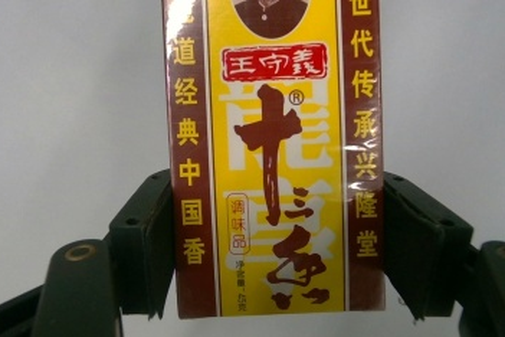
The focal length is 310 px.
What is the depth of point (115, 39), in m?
0.172
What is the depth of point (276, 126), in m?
0.075
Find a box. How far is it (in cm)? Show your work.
Location: (272, 61)
Edge pixels: (172, 159), (382, 153)
Size in pixels = √((382 − 172)² + (159 − 153)²) = 210 px
Physical size ≈ 5.1 cm
Depth = focal length × physical size ÷ size in pixels = 310 × 5.1 ÷ 210 = 7.5 cm
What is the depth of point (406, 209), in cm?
7.0
